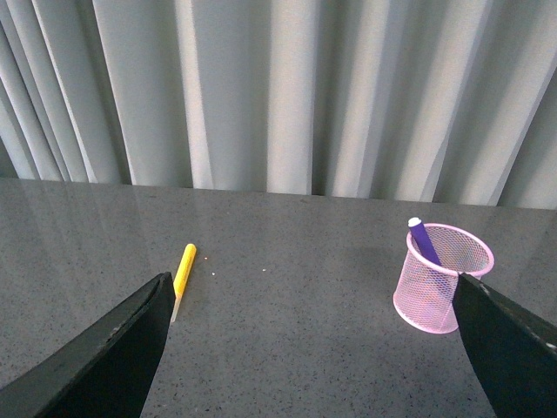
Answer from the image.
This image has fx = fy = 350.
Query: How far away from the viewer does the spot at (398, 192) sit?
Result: Somewhere near 69 centimeters.
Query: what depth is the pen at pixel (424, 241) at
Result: Roughly 39 centimeters from the viewpoint.
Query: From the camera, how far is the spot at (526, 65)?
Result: Approximately 53 centimeters.
